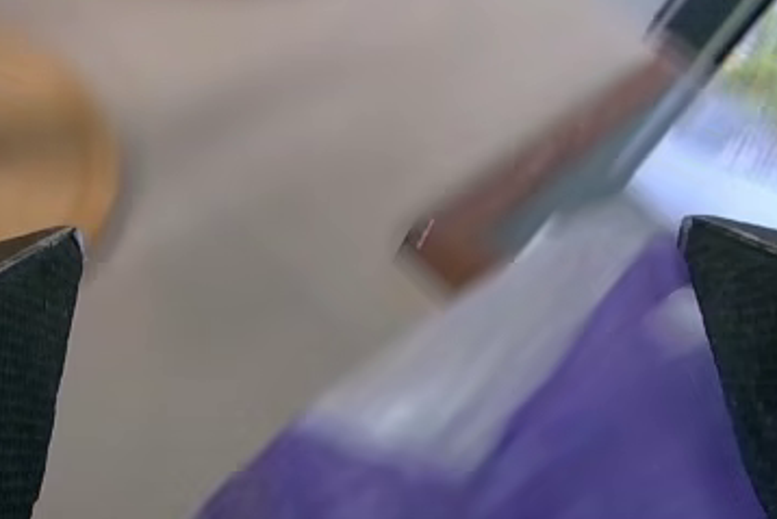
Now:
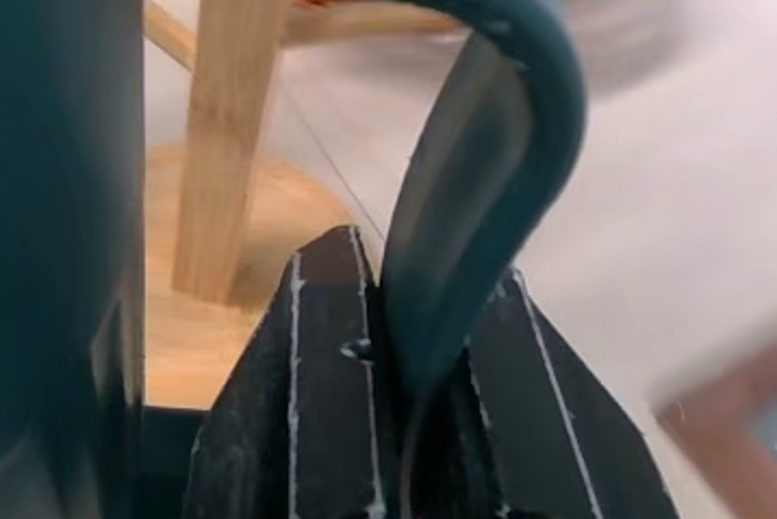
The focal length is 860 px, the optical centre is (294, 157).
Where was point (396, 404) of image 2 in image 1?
on the gripper
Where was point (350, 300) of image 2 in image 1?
on the gripper
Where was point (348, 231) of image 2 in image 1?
on the gripper
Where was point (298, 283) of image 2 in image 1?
on the gripper
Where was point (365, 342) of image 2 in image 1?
on the gripper
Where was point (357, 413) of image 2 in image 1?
on the gripper
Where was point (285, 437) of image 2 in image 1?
on the gripper
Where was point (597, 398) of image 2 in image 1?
on the gripper
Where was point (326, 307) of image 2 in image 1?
on the gripper
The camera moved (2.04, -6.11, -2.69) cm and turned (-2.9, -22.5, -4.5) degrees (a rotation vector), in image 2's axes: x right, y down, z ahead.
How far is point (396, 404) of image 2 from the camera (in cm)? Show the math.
Same point in image 1: it moves with the camera, so can't triangulate
Depth ≈ 7.2 cm
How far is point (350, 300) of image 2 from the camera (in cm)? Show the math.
Same point in image 1: it moves with the camera, so can't triangulate
Depth ≈ 7.4 cm
